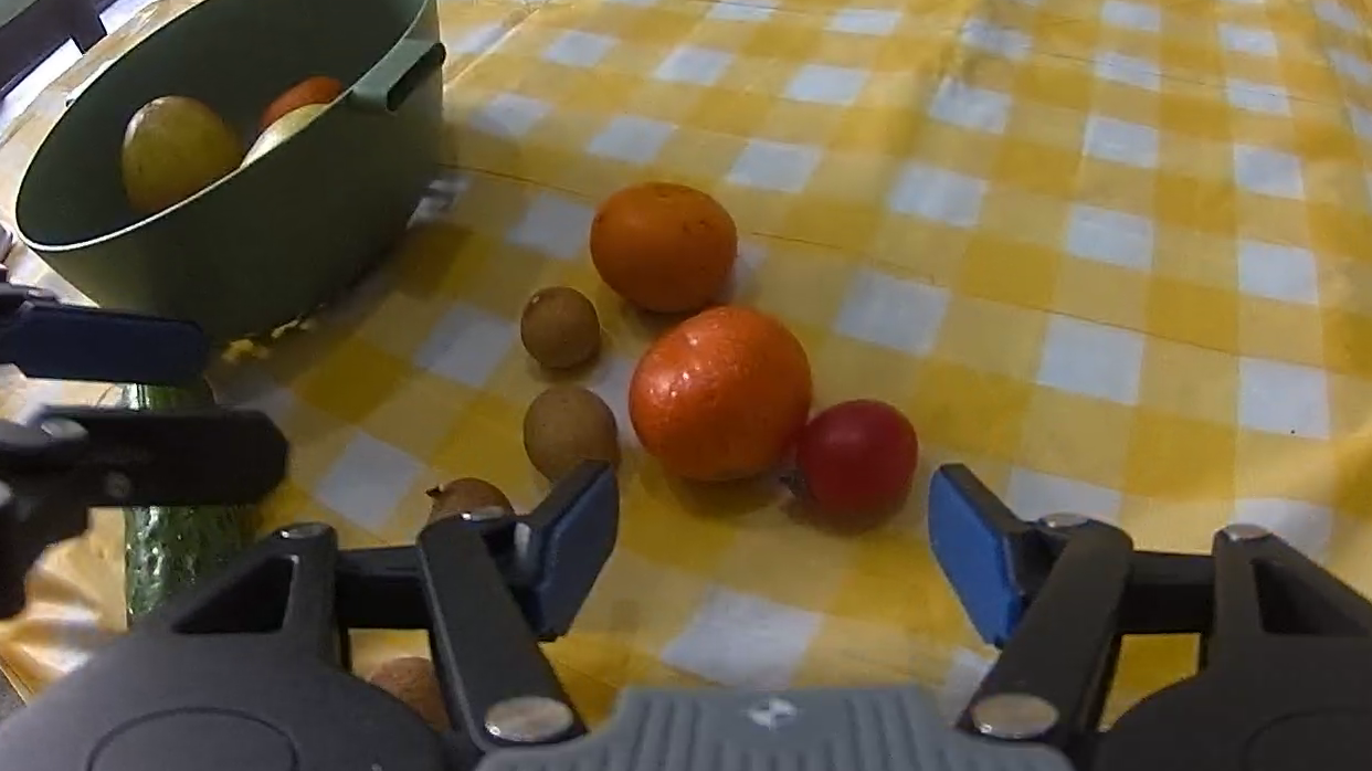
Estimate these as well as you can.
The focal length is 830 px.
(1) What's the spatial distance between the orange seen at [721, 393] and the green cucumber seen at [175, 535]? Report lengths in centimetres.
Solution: 15.6 cm
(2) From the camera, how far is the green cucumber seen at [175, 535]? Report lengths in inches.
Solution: 6.8 in
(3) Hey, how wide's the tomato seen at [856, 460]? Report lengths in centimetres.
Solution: 3.0 cm
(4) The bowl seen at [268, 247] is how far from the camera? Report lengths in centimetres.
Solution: 22.3 cm
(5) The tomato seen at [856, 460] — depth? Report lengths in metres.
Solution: 0.196 m
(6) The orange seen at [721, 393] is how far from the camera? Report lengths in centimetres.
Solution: 19.2 cm
